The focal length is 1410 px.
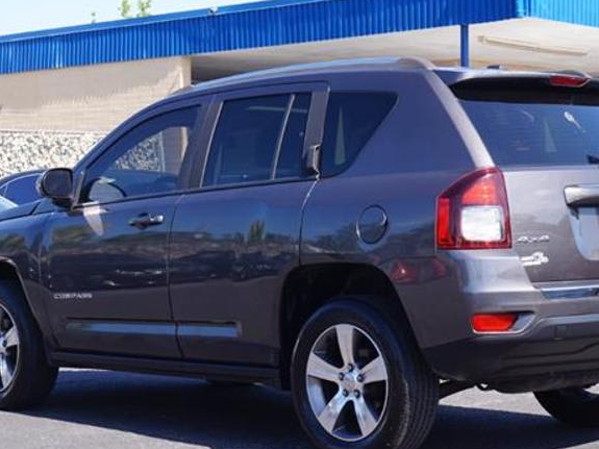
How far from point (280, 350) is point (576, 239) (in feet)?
5.25

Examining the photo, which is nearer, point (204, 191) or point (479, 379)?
point (479, 379)

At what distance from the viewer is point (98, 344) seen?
8037 millimetres

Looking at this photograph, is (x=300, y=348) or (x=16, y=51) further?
(x=16, y=51)

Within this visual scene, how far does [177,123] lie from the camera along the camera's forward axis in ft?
26.1

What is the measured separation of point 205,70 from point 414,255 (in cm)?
2502

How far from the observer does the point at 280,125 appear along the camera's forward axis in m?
7.30

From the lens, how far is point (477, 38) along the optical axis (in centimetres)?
2622

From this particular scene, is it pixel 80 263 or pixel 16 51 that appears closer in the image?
pixel 80 263

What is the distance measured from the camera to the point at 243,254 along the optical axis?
7101 mm

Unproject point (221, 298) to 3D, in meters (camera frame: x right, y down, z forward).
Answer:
(-0.40, 0.38, 7.22)

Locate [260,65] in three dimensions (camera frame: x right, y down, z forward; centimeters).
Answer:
(-82, -341, 3024)

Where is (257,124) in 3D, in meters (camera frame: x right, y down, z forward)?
(-0.22, -0.53, 7.44)

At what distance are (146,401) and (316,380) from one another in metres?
2.51

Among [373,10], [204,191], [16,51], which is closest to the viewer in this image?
[204,191]

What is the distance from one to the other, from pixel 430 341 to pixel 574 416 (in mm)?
1670

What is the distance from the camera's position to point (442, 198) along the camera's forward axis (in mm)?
6251

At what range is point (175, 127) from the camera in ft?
26.2

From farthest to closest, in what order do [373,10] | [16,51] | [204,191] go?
1. [16,51]
2. [373,10]
3. [204,191]

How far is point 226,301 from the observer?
7.20 meters

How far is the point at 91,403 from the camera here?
898 cm

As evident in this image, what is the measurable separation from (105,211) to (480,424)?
2.42m

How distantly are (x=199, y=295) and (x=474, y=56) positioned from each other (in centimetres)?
2290
